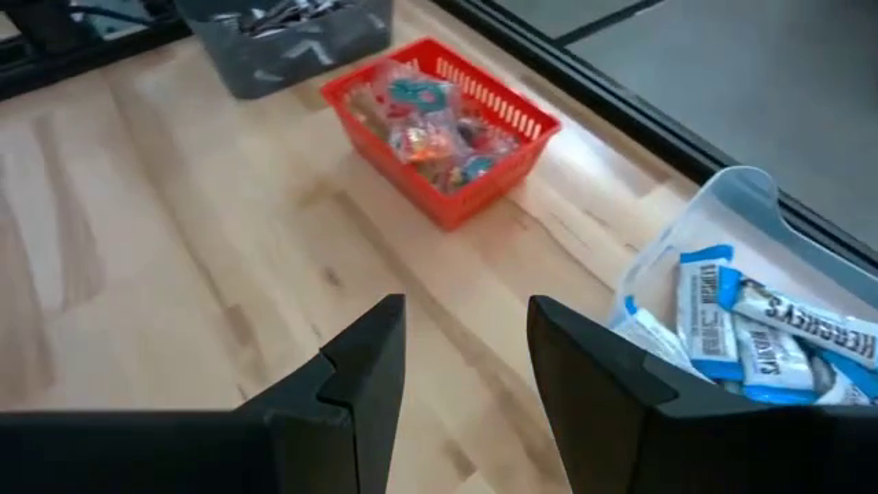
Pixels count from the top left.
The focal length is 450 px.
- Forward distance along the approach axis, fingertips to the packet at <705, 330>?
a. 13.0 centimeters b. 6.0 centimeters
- a
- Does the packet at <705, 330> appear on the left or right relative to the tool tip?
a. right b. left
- a
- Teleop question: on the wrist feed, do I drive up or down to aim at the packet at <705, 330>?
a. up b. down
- b
